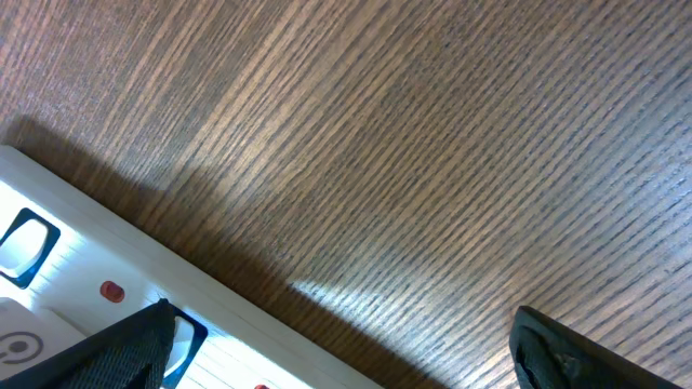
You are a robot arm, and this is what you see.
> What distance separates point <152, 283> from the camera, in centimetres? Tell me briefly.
In camera coordinates, point <152, 283> has a depth of 10.0 cm.
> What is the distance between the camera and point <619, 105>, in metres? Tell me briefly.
Point <619, 105> has a depth from the camera of 0.083 m.
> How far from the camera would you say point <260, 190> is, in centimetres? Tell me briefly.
Point <260, 190> has a depth from the camera of 10.7 cm.
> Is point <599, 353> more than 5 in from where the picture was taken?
no
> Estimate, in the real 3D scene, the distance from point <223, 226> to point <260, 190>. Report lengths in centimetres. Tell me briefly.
Going straight from point <223, 226> to point <260, 190> covers 1.8 cm.
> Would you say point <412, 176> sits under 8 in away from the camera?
yes
